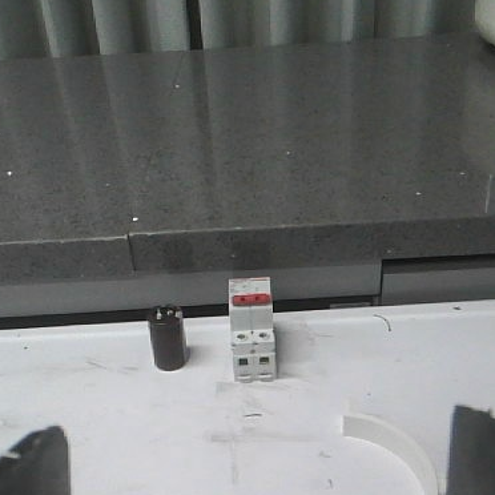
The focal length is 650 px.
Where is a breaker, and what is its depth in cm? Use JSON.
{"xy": [250, 301], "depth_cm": 52.1}
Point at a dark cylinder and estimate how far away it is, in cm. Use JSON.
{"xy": [165, 321], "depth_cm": 53.8}
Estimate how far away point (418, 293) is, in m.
0.624
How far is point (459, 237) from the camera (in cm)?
57.3
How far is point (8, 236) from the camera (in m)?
0.580
